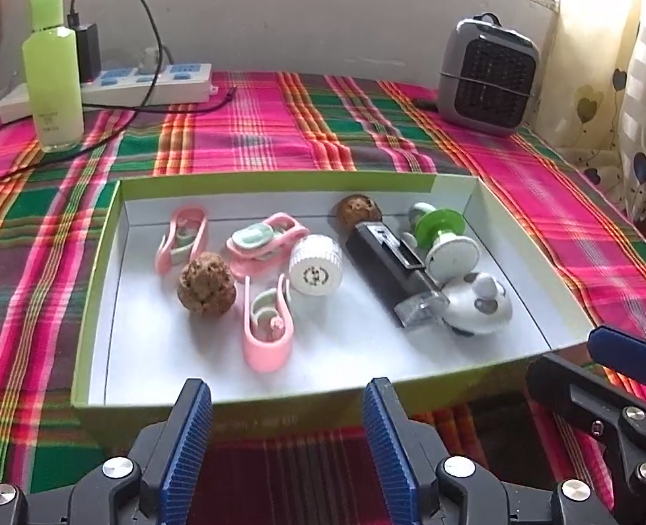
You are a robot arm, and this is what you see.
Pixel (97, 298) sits 15.6 centimetres from the camera.
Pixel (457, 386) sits 15.6 centimetres from the camera.
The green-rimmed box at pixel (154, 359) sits 17.0 centimetres from the camera.
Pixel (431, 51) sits 60.7 centimetres from the camera.
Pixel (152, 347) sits 17.4 centimetres from the camera.
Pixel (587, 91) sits 58.2 centimetres from the camera.
